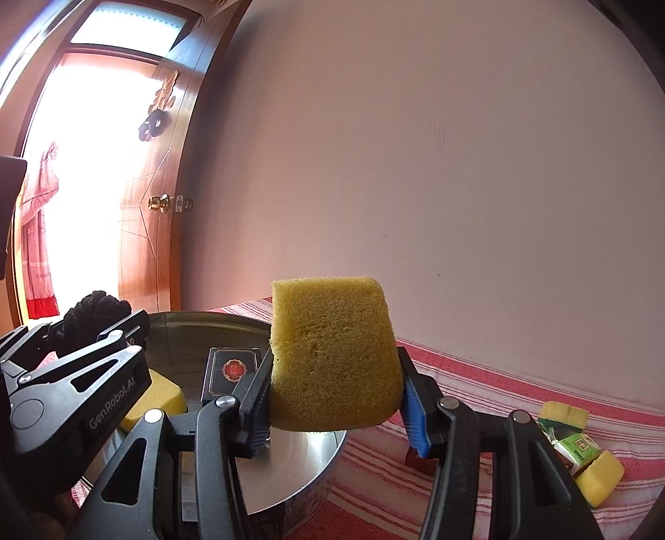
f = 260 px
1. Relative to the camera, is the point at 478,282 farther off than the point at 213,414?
Yep
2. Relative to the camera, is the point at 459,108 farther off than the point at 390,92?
Nope
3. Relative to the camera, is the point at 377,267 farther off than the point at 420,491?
Yep
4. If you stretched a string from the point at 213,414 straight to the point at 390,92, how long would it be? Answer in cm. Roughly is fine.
57 cm
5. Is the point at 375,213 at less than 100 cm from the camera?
Yep
